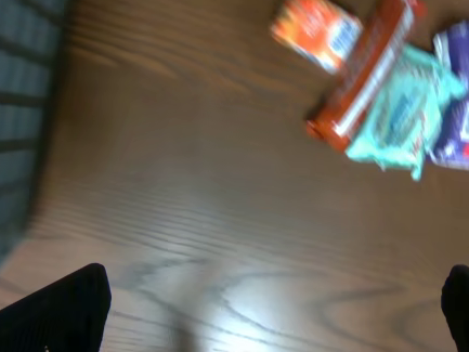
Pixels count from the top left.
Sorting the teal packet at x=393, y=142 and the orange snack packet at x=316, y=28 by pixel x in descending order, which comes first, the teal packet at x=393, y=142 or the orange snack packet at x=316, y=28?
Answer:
the teal packet
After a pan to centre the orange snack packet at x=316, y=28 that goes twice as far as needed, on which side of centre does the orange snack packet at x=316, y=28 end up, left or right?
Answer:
left
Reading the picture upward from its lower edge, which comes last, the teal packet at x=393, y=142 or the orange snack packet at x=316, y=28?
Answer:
the orange snack packet
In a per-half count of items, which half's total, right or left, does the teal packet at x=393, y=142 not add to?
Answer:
left
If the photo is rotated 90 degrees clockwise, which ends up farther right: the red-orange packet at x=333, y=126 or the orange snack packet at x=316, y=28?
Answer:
the orange snack packet
